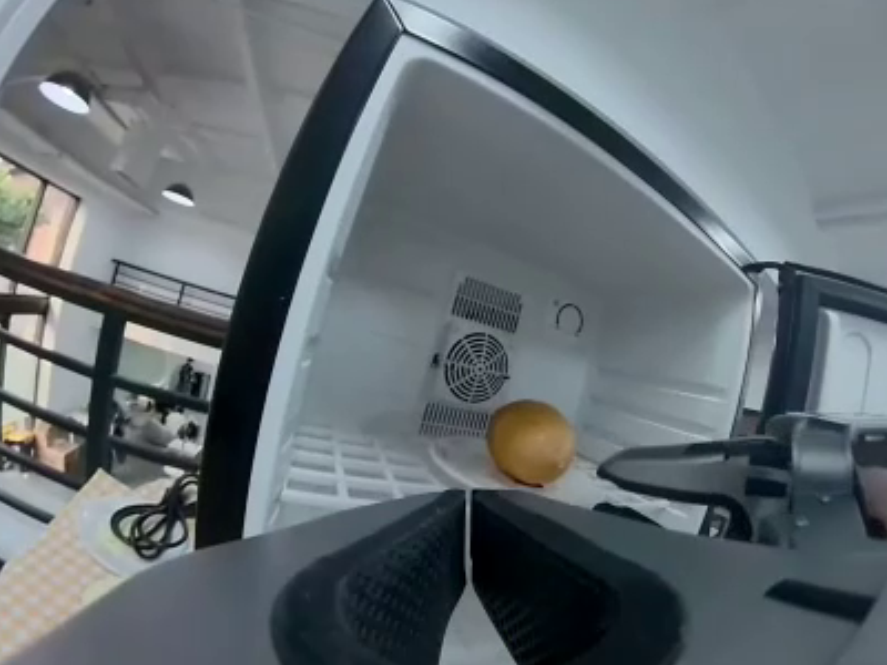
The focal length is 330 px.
Judging by the image, how wide do you think the food is (cm)?
7.3
Camera-to-food range (cm)?
25.1
If you measured straight from the small fridge at (x=466, y=247) to the food at (x=531, y=435) with a ruler, what would you get (cm)?
22.3
